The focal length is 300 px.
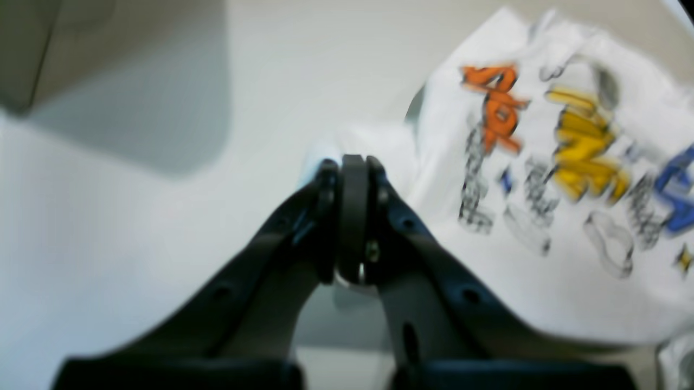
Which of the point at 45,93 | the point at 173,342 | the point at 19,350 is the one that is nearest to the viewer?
the point at 173,342

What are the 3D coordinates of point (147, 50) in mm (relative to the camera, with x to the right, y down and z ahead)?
(-209, -150, 296)

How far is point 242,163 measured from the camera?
0.863 feet

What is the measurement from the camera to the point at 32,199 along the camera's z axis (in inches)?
9.05

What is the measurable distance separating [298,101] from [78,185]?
199mm

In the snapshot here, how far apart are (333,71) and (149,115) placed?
18.2 cm

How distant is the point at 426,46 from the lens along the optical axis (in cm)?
34.2

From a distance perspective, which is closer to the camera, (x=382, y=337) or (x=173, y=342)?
(x=173, y=342)

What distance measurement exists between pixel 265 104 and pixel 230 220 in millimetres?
119

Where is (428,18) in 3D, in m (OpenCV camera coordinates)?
(0.093, -0.222, 0.361)

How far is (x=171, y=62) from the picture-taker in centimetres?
29.4

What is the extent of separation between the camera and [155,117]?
26.9 centimetres

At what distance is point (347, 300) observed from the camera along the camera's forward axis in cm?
23.1

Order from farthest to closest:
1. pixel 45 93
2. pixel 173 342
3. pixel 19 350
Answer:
pixel 45 93 → pixel 19 350 → pixel 173 342

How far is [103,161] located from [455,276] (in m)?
0.301

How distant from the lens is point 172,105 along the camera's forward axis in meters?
0.276

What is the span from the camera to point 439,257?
7.3 cm

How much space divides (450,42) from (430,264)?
35.8 centimetres

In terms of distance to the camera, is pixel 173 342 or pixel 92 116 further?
pixel 92 116

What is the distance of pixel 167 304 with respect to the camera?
215 millimetres

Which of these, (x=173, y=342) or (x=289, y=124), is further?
(x=289, y=124)

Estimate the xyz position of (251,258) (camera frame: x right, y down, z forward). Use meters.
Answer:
(-0.024, 0.015, 0.071)

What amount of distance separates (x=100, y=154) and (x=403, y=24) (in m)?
0.342
